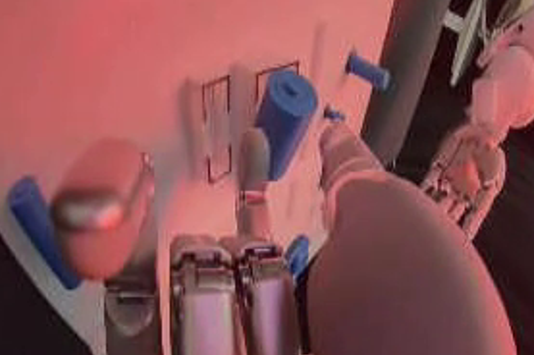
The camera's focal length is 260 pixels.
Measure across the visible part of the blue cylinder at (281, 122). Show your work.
Actual span ≈ 3.1 cm
Edges: (258, 117), (306, 129)
Span in pixels = √((306 - 258)² + (129 - 117)²) = 49 px
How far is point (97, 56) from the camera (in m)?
0.083
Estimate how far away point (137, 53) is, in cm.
9.8
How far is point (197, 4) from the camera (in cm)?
11.1
